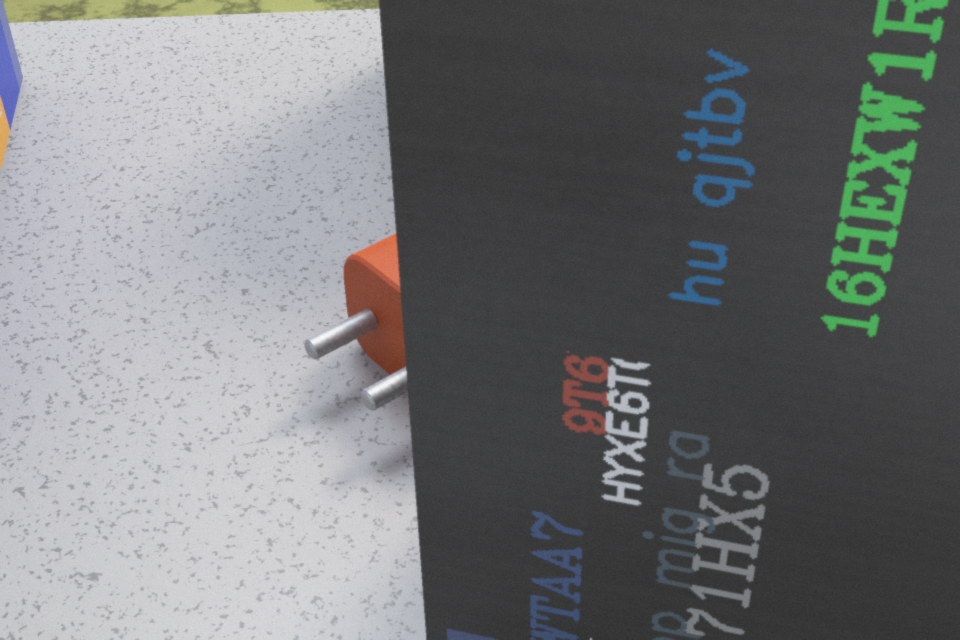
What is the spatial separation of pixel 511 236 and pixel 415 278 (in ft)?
0.048

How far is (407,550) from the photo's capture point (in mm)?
240

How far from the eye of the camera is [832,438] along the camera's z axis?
0.530 feet

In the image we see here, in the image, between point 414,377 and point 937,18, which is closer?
point 937,18

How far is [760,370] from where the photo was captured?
0.158 m

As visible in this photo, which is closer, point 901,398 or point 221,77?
point 901,398

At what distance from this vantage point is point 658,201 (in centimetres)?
14.7

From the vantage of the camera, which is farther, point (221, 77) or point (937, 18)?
point (221, 77)

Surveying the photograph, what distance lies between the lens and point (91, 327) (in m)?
0.289

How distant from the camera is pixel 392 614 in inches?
9.01

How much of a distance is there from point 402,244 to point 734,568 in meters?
0.064

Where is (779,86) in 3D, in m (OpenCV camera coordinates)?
(0.030, -0.023, 0.135)

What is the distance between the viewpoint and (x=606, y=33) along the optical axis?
13.6cm

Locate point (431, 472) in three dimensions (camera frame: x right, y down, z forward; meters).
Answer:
(-0.007, 0.021, 0.185)

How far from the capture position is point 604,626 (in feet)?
0.641

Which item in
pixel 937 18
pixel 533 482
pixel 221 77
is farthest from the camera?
pixel 221 77

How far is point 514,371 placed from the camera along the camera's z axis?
169 millimetres

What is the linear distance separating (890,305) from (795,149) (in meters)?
0.022

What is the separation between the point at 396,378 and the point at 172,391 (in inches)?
2.02

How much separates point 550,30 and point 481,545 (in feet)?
0.269

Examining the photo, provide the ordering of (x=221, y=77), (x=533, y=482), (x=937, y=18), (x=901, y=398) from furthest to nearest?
(x=221, y=77), (x=533, y=482), (x=901, y=398), (x=937, y=18)

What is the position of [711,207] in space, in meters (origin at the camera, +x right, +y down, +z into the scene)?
(0.025, -0.012, 0.146)
